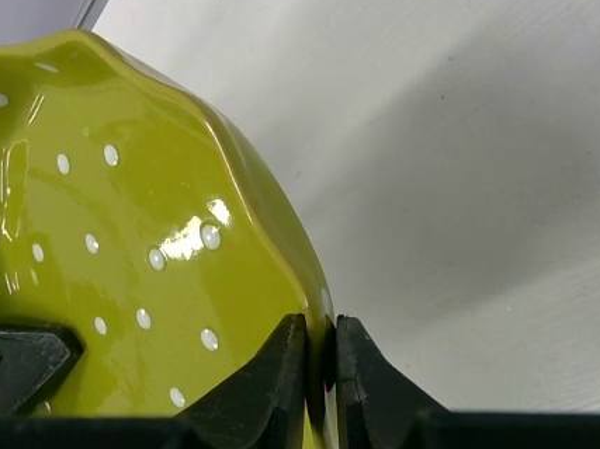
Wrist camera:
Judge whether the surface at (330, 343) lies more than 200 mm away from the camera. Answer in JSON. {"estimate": false}
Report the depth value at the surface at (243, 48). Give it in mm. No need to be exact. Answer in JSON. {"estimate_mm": 401}
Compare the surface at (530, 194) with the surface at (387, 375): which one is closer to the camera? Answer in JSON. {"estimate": "surface at (387, 375)"}
